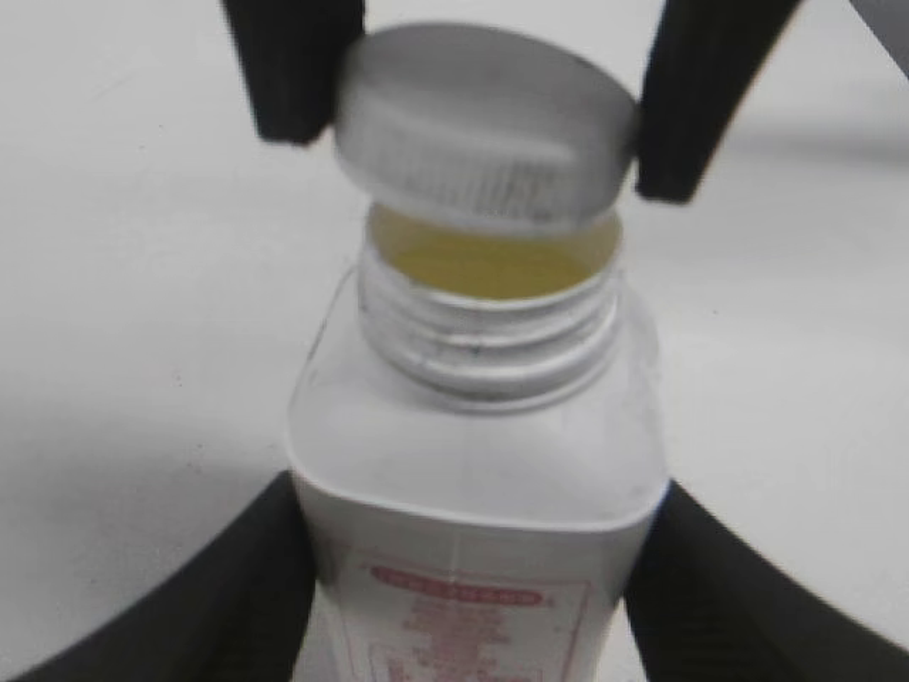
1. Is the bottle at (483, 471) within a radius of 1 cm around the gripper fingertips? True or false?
false
